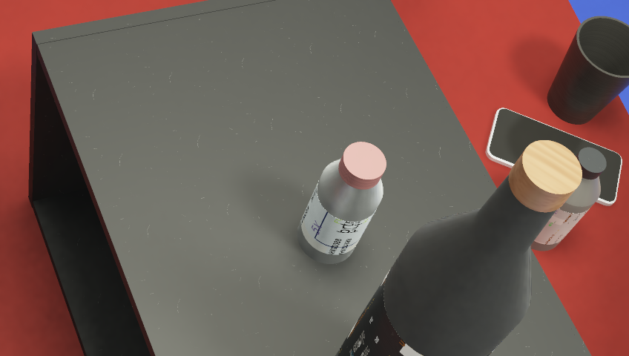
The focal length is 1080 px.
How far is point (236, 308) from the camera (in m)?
0.764
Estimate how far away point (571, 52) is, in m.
1.208
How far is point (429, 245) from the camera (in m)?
0.580
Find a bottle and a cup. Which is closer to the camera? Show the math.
Bottle: at (468, 268), depth ≈ 55.8 cm
Cup: at (584, 78), depth ≈ 120.1 cm
Compare the depths: 55.8 < 120.1
Closer to the camera: bottle
